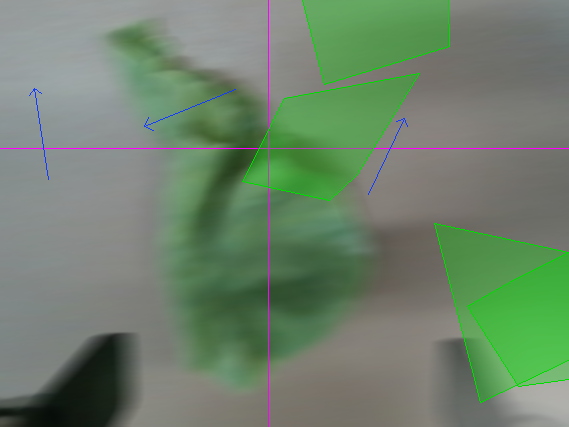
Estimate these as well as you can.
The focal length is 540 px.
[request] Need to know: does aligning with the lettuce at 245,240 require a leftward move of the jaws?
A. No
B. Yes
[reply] B
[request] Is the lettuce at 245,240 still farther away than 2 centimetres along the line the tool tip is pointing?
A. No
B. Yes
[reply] B
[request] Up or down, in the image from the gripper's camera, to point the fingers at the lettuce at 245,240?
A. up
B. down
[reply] A
